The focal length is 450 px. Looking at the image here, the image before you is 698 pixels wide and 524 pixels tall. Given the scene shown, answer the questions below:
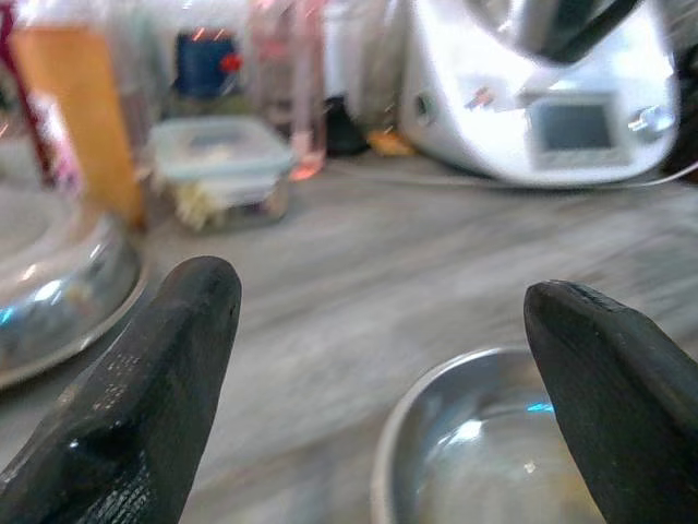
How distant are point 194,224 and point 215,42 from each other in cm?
22.7

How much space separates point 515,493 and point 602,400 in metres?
0.117

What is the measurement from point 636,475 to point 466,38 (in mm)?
453

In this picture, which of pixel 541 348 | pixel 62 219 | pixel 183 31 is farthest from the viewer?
pixel 183 31

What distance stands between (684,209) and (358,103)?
379 millimetres

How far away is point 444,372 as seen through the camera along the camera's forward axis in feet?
0.635

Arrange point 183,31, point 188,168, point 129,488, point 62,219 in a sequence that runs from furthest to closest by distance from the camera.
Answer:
point 183,31 → point 188,168 → point 62,219 → point 129,488

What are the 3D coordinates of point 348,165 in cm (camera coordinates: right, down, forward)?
(-0.3, -10.9, 49.3)

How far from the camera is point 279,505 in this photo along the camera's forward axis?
175 millimetres

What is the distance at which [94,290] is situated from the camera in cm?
23.8

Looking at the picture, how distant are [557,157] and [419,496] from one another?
370mm

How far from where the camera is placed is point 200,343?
7.5 centimetres

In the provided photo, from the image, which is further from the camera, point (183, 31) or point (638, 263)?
point (183, 31)

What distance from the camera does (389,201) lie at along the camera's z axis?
42.1 cm

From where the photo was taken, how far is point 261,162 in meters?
0.337

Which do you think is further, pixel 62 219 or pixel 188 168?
pixel 188 168

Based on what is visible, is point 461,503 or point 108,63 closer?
point 461,503

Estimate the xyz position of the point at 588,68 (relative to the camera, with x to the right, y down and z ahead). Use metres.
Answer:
(0.247, -0.203, 0.451)

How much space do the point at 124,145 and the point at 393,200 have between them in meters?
0.231

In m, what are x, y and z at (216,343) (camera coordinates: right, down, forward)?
(-0.025, 0.015, 0.083)

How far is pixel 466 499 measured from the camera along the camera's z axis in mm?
163

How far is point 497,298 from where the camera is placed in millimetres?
294

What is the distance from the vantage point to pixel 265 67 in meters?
0.412
